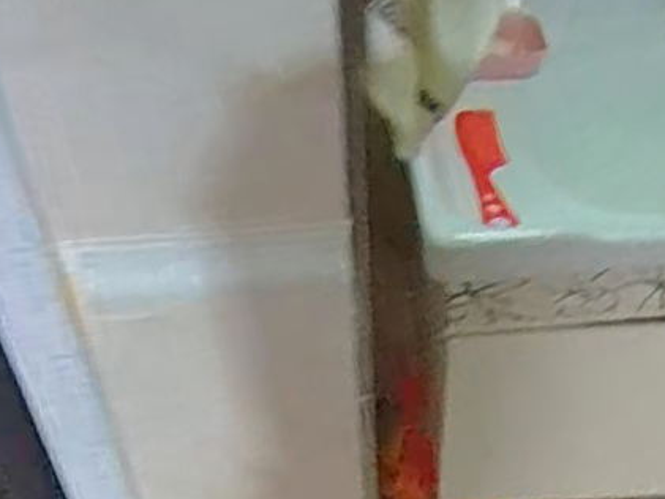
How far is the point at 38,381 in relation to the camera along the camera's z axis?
0.723 meters

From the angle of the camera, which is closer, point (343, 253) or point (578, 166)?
point (343, 253)

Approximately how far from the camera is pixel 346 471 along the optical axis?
2.809 ft

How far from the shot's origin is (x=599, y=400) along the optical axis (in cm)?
103.1

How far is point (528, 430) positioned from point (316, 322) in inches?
17.36

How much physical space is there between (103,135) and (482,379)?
0.542 meters

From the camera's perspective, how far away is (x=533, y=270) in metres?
0.879

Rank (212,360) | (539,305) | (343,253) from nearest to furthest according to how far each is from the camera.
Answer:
1. (343,253)
2. (212,360)
3. (539,305)

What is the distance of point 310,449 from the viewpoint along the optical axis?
83.4 cm

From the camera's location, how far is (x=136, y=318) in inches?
27.60

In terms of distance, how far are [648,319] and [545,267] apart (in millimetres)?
153

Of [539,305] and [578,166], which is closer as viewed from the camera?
[539,305]

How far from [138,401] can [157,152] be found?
256 mm

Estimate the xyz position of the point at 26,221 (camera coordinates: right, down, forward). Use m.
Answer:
(-0.196, -0.018, 0.627)

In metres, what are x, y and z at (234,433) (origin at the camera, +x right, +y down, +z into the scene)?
(-0.082, 0.158, 0.818)

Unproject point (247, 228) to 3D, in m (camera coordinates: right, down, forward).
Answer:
(-0.057, -0.015, 0.647)

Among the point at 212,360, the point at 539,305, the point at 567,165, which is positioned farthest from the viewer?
the point at 567,165

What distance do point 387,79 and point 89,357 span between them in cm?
31.7

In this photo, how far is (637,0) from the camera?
1147 millimetres

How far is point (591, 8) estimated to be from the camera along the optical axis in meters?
1.153

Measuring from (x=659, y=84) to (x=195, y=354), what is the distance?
2.454 ft

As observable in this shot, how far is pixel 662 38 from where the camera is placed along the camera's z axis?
116.3cm
